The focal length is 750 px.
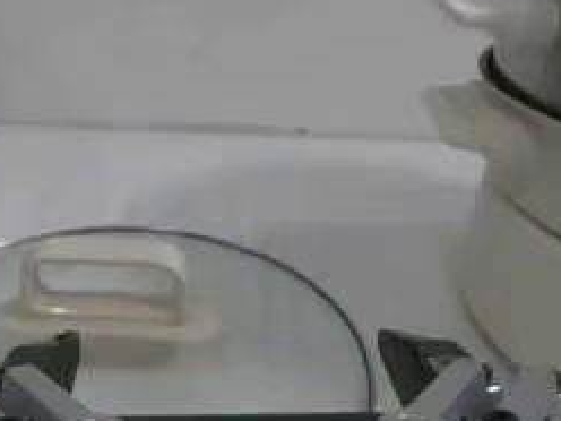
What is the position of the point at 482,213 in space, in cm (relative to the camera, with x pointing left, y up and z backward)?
(-11.3, -0.1, -43.7)

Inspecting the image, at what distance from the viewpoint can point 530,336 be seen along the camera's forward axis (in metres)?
0.40

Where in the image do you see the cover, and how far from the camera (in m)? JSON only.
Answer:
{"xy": [121, 342], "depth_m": 0.410}

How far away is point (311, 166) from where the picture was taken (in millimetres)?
665

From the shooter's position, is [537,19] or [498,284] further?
[498,284]

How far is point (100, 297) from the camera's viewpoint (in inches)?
15.02

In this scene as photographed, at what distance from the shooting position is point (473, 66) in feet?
2.34

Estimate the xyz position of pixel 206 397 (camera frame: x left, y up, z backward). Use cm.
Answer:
(3.9, -9.5, -38.2)

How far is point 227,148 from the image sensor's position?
27.23 inches

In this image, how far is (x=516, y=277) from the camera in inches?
15.74

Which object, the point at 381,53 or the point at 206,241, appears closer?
the point at 206,241

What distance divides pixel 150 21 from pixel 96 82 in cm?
8.0

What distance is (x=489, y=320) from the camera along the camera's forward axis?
0.43 metres

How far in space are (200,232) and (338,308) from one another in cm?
13.4

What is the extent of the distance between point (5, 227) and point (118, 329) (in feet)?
0.63

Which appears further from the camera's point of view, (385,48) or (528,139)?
(385,48)

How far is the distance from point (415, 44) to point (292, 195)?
0.21 metres

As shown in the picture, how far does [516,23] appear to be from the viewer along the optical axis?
0.35 metres
